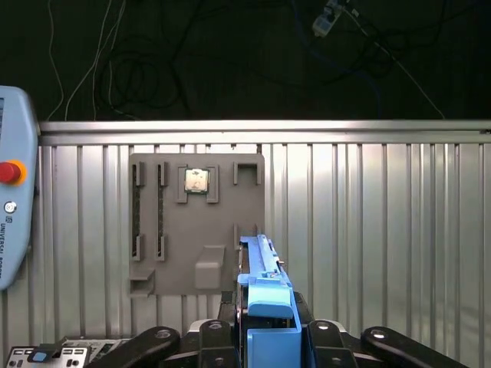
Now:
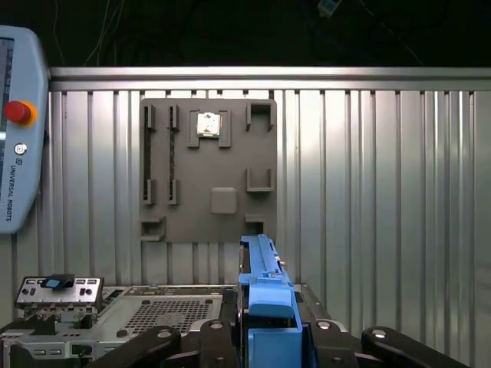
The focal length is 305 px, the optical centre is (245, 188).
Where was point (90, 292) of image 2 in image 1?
[77, 363]
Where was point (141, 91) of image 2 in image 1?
[130, 145]
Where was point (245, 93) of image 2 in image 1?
[233, 147]
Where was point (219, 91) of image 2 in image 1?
[208, 145]
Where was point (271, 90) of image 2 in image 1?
[259, 144]
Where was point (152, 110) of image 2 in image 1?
[140, 167]
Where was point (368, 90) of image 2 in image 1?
[355, 143]
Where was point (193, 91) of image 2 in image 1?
[182, 145]
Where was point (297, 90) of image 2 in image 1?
[284, 144]
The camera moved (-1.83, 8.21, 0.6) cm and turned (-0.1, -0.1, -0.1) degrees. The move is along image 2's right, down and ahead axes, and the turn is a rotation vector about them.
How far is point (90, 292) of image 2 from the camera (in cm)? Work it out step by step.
Match in image 1: (77, 363)
Lens distortion: small
Without the rotation = (77, 363) rotated by (0.1, 0.1, 0.1) degrees = (78, 362)
Parallax in y = 362 - 292 = 70 px
Pixels from centre = 362 - 188 = 174 px
Depth = (focal length * move down - pixels from centre * move ahead) / parallax = (305 * 8.21 - 174 * 0.6) / 70 = (2504.05 - 104.4) / 70 = 2399.65 / 70 = 34.3 cm
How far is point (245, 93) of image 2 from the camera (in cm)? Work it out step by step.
Match in image 1: (233, 147)
Lens distortion: small
Without the rotation = (233, 147) rotated by (0.1, 0.1, 0.1) degrees = (234, 146)
Parallax in y = 146 - 93 = 53 px
Pixels from centre = 146 - 188 = -42 px
Depth = (focal length * move down - pixels from centre * move ahead) / parallax = (305 * 8.21 - (-42) * 0.6) / 53 = (2504.05 - (-25.2)) / 53 = 2529.25 / 53 = 47.7 cm
